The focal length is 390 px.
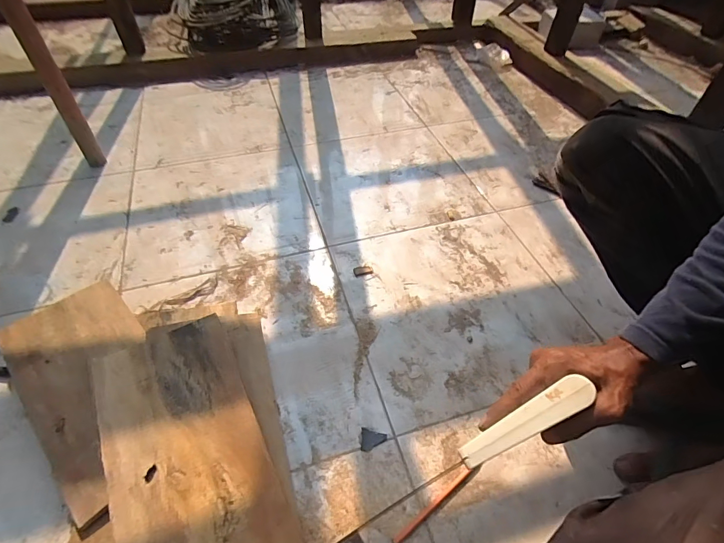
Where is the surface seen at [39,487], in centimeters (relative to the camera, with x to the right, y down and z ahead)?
(-42.3, 28.4, 51.0)

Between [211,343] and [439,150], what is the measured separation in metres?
0.781

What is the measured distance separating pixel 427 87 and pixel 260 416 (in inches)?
47.07

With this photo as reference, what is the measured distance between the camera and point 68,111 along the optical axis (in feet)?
2.956

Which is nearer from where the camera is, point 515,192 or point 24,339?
point 24,339

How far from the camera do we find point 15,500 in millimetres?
500

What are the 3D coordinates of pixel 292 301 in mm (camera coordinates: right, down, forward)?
(-127, 55, 712)

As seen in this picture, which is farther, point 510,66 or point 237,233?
point 510,66

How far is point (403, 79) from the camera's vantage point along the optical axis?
137.3cm

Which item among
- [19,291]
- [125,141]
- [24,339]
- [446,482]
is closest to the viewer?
[446,482]

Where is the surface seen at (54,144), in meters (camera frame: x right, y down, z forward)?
(-0.822, -0.339, 1.038)

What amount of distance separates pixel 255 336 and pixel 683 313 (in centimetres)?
55.5

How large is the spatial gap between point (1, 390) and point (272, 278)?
0.443 m

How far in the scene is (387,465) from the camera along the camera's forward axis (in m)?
0.534

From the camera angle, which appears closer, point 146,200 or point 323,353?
point 323,353

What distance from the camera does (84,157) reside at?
99.3cm

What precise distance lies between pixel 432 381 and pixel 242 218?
0.536 meters

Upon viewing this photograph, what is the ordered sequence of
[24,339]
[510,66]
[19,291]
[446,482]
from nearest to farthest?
[446,482] → [24,339] → [19,291] → [510,66]

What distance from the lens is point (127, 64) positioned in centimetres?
129.2

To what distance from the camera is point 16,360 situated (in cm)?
58.2

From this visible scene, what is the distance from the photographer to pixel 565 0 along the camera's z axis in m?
1.244

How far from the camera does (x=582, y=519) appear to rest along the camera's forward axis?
0.317 metres

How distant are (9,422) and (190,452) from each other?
12.73 inches
